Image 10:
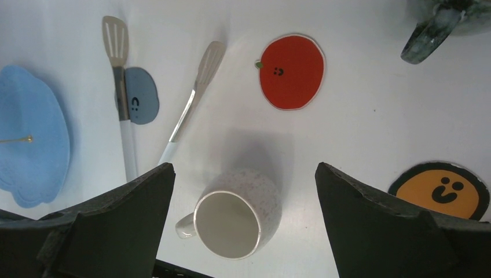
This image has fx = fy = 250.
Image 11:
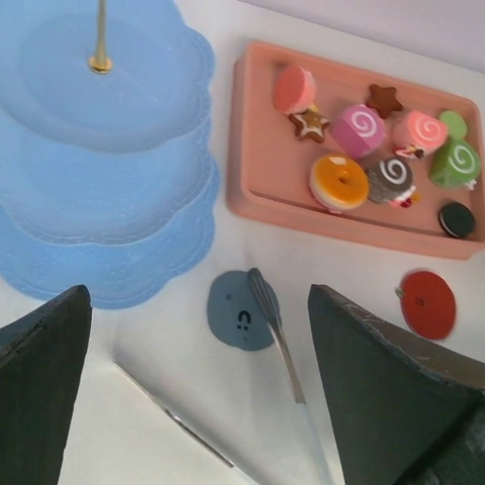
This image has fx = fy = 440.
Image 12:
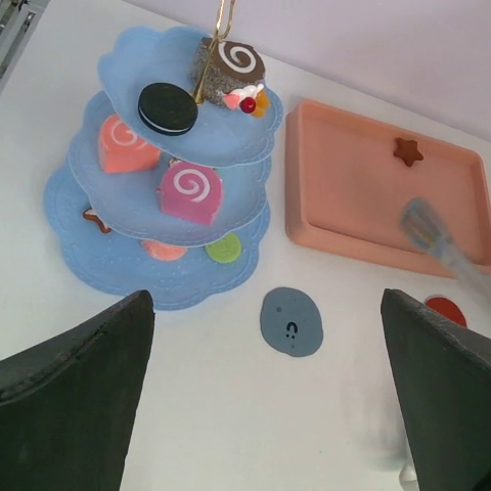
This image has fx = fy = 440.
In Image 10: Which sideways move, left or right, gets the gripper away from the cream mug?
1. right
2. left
1. right
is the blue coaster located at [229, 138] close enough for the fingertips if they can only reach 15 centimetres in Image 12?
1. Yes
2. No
2. No
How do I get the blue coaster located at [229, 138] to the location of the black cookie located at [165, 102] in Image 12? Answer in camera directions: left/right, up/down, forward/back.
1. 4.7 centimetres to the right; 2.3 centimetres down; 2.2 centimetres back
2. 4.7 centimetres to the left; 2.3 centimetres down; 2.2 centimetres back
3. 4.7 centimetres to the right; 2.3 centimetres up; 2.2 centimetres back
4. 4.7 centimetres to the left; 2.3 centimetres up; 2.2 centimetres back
4. 4.7 centimetres to the left; 2.3 centimetres up; 2.2 centimetres back
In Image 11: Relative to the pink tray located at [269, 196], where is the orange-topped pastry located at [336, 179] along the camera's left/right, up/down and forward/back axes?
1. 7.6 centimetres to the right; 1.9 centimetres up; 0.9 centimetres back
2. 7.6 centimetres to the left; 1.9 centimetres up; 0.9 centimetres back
1. 7.6 centimetres to the right; 1.9 centimetres up; 0.9 centimetres back
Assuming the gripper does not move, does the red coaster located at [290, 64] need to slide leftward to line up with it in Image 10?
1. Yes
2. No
1. Yes
